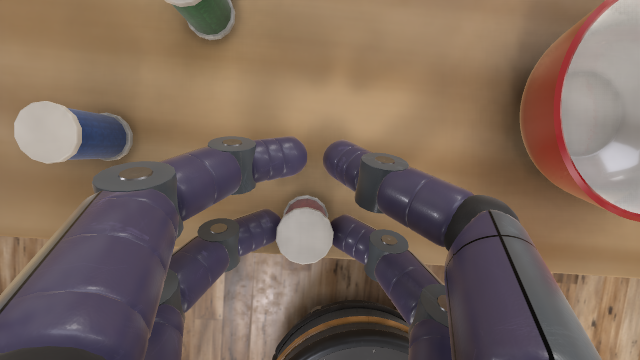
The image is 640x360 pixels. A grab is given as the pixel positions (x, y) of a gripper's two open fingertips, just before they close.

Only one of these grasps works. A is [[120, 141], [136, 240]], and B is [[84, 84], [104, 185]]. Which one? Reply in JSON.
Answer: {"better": "B", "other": "finger_hits_object"}

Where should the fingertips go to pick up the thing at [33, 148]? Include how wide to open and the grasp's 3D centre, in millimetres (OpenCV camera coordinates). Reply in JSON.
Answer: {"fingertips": [[92, 91], [93, 179]], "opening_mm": 51, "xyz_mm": [-132, -26, 167]}

